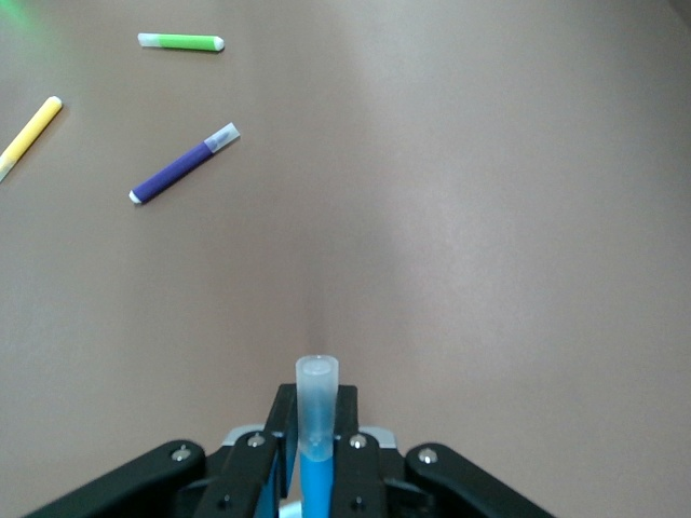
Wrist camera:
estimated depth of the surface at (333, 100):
0.434 metres.
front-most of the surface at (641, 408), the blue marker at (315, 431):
The blue marker at (315, 431).
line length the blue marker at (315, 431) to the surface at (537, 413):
0.188 metres.
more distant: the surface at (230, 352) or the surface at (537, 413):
The surface at (230, 352).
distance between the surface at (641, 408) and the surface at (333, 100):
0.372 metres.
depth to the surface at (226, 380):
0.336 metres.
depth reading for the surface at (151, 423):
0.336 metres.
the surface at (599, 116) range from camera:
0.356 metres.
